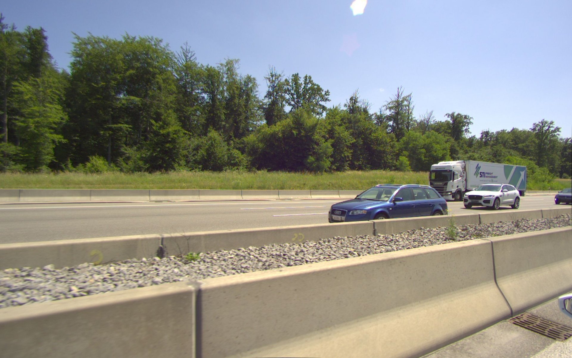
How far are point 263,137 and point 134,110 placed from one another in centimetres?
3086

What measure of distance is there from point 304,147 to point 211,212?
35.0 meters

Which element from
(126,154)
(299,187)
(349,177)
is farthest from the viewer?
(126,154)

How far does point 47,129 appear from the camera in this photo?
3519 cm

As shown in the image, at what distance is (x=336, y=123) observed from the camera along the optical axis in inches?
2123

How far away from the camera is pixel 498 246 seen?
144 inches

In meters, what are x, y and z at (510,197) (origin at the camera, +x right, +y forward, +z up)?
(15.34, 20.27, -1.05)

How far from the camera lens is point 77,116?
60593 mm

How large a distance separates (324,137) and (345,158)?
833 cm

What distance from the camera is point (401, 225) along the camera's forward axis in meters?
5.63

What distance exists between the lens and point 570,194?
2740 centimetres

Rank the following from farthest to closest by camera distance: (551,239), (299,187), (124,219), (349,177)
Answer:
1. (349,177)
2. (299,187)
3. (124,219)
4. (551,239)

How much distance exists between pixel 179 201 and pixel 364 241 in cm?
1737

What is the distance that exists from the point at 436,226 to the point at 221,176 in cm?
3168

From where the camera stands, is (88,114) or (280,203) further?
(88,114)

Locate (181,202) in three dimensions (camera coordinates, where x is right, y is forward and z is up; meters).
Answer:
(-6.83, 18.80, -1.32)

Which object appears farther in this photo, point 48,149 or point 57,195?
point 48,149

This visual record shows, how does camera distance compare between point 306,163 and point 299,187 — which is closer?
point 299,187

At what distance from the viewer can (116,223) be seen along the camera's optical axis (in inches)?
376

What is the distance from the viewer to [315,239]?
14.7ft

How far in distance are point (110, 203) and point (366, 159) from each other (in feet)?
165

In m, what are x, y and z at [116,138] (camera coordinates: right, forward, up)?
(-39.11, 66.58, 9.30)

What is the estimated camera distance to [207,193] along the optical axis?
76.1 ft
